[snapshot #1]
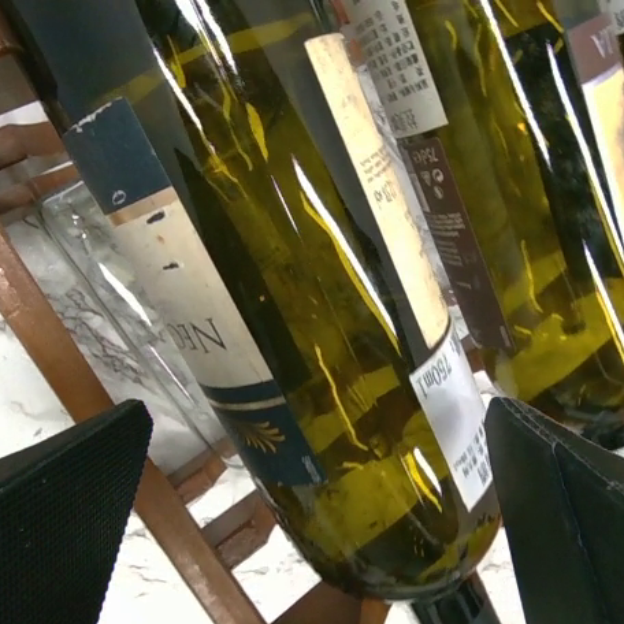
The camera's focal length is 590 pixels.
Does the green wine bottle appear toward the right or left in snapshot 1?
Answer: left
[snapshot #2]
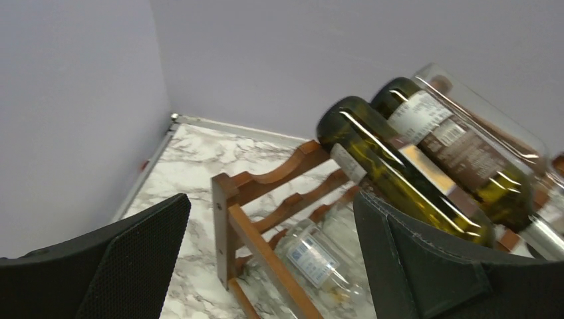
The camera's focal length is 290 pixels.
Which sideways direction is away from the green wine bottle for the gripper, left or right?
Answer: left
